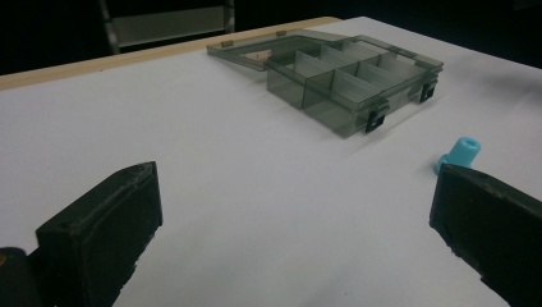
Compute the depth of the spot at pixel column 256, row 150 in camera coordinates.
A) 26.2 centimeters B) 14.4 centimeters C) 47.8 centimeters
A
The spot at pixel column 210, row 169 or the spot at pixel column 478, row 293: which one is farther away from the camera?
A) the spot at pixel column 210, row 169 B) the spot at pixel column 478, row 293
A
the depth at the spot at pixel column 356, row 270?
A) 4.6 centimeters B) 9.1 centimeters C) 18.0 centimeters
C
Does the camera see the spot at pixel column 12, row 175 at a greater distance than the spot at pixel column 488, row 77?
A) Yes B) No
B
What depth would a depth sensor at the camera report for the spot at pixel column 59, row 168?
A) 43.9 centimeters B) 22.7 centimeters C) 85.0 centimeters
B
